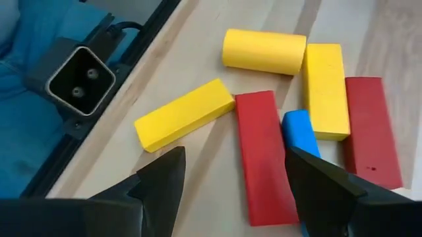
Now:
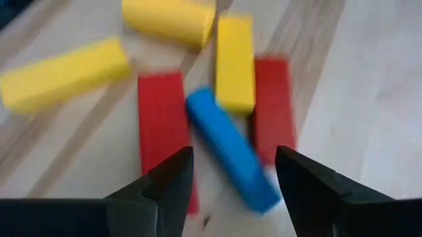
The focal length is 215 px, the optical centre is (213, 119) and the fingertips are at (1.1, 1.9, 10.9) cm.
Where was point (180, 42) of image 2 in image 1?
[273, 73]
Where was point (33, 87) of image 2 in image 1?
[161, 128]
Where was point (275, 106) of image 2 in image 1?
[373, 126]
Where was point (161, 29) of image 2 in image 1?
[256, 65]
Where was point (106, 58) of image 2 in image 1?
[214, 98]
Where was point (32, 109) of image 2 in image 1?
[160, 147]
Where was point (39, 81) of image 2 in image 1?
[164, 123]
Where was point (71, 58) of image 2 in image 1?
[185, 101]
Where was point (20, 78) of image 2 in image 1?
[149, 122]
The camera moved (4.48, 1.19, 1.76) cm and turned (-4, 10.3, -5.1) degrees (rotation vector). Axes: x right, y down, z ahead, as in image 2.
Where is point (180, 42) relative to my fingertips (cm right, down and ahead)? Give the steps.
Same point in image 1: (273, 73)
Lens distortion: small
Without the rotation = (273, 73) rotated by (4, -10.3, 5.1) degrees = (238, 63)
Parallax in x = 238 - 180 = 58 px
Pixels from centre = 238 - 213 = 25 px
Depth = (focal length * move right - pixels from centre * move ahead) / parallax = (215 * 4.48 - 25 * 1.76) / 58 = (963.2 - 44) / 58 = 919.2 / 58 = 15.8 cm
Right of the camera = (x - centre x) * depth / focal length = (180 - 213) * 15.8 / 215 = -2.4 cm
Down from the camera = (y - centre y) * depth / focal length = (42 - 119) * 15.8 / 215 = -5.7 cm
From the fingertips = (right, down, depth) - fingertips = (-2.4, -5.7, 15.8) - (1.1, 1.9, 10.9) = (-3.5, -7.6, 4.9) cm
Between the fingers? no
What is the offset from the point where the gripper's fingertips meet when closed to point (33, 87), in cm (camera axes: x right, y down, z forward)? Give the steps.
Same point in image 1: (161, 128)
Lens distortion: small
Without the rotation = (161, 128) rotated by (4, -10.3, 5.1) degrees = (118, 106)
Parallax in x = 118 - 33 = 85 px
Pixels from centre = 118 - 213 = -95 px
Depth = (focal length * move right - pixels from centre * move ahead) / parallax = (215 * 4.48 - (-95) * 1.76) / 85 = (963.2 - (-167.2)) / 85 = 1130.4 / 85 = 13.3 cm
Right of the camera ≈ -11.3 cm
Down from the camera ≈ -2.0 cm
From the fingertips = (right, down, depth) - fingertips = (-11.3, -2.0, 13.3) - (1.1, 1.9, 10.9) = (-12.4, -3.9, 2.4) cm
Between the fingers? no
